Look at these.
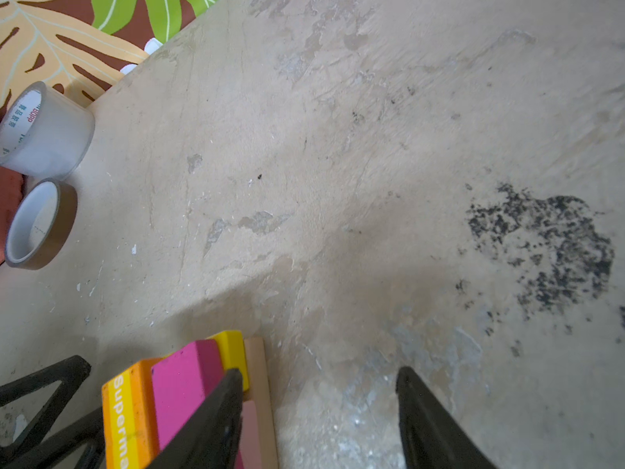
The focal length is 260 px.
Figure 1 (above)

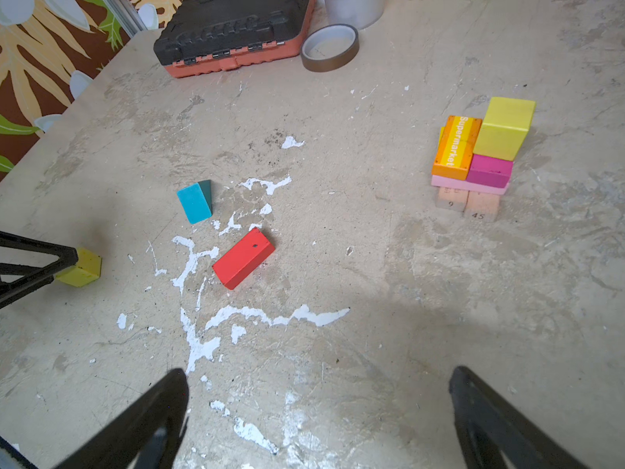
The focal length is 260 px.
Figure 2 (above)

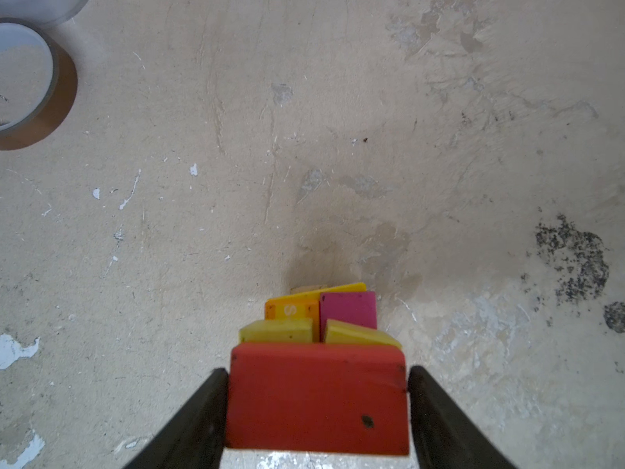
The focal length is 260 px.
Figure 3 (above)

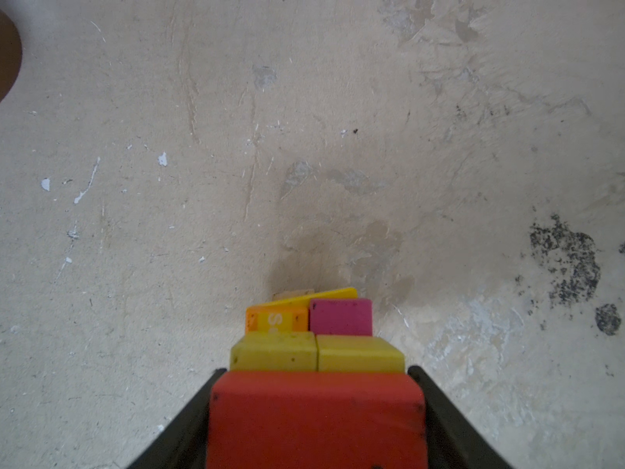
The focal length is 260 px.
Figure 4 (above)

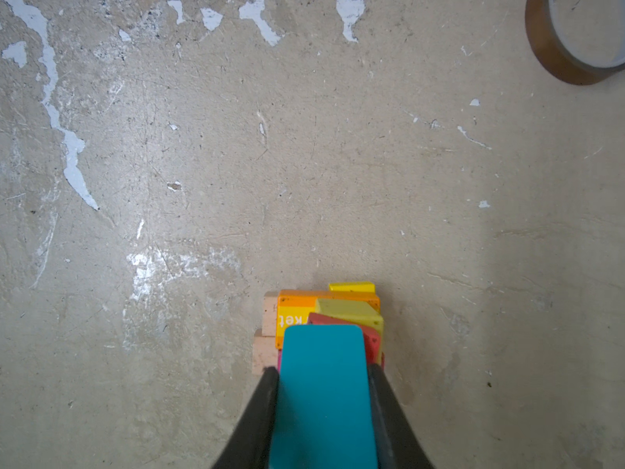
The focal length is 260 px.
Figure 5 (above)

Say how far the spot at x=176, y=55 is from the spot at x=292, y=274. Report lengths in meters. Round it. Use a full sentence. As the crow flies, the spot at x=176, y=55 to the spot at x=292, y=274 is 0.16 metres.
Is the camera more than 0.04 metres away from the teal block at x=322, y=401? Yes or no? yes
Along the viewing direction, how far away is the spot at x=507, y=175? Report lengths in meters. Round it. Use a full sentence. Seen from the camera, the spot at x=507, y=175 lies at a depth of 0.20 metres.
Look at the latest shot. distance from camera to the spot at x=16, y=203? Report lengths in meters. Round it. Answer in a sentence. The distance from the camera to the spot at x=16, y=203 comes out to 0.18 metres.
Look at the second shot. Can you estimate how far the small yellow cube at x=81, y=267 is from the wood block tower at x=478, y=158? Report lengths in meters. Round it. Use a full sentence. A string stretched from the wood block tower at x=478, y=158 to the small yellow cube at x=81, y=267 would measure 0.43 metres.
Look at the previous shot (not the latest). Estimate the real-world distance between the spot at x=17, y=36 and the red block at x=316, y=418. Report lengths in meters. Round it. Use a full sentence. distance from the spot at x=17, y=36 to the red block at x=316, y=418 is roughly 0.28 metres
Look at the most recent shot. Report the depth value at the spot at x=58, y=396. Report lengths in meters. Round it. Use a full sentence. Seen from the camera, the spot at x=58, y=396 lies at a depth of 0.18 metres.
